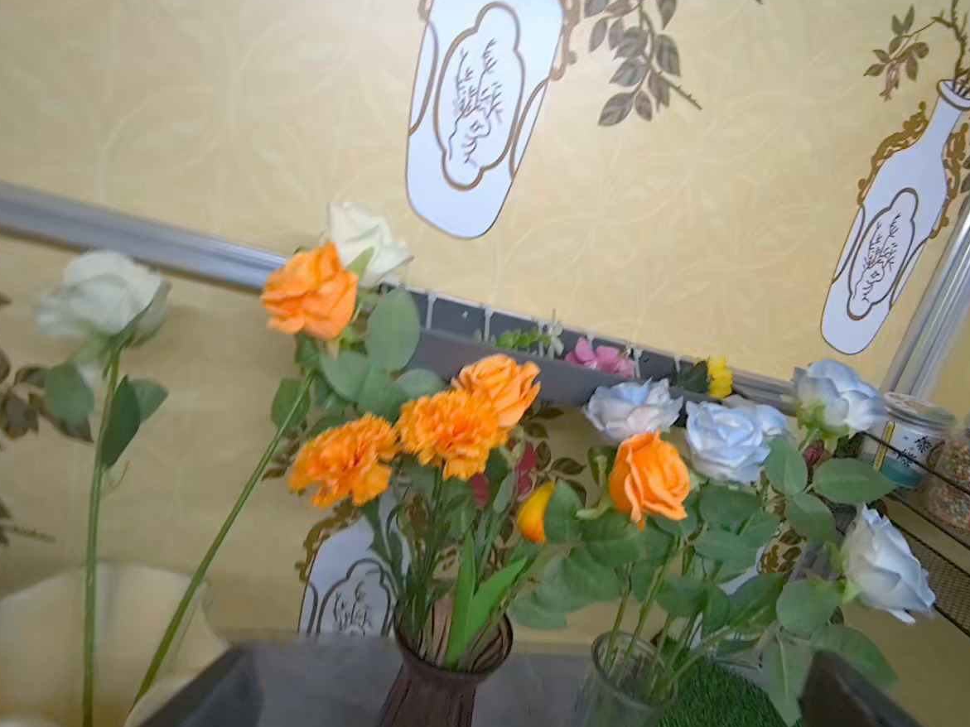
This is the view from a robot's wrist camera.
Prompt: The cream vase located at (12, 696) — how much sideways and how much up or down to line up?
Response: 308 mm left; 231 mm down.

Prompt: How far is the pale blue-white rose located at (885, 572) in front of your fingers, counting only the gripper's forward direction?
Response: Approximately 228 mm.

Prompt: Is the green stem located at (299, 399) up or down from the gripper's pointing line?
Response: Down.

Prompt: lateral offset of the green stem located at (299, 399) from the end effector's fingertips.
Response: 173 mm left.

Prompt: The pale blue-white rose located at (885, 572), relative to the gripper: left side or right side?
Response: Right.

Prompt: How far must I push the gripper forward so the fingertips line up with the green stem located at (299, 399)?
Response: Approximately 313 mm.

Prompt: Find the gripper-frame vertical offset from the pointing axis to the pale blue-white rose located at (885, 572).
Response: 214 mm down.

